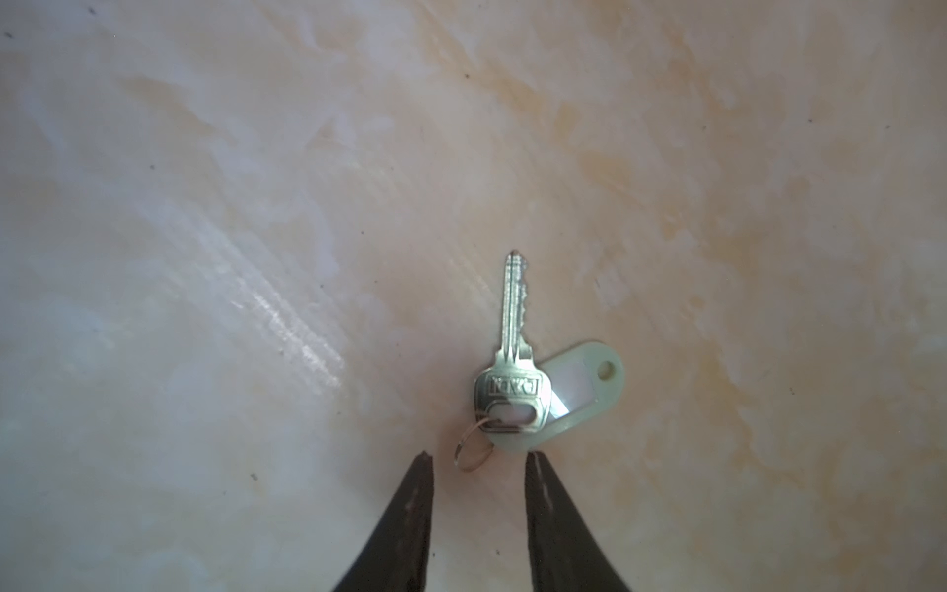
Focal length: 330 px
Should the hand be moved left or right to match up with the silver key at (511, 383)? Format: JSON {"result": "right"}
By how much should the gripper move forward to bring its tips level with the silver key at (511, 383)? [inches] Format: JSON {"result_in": 0.8}
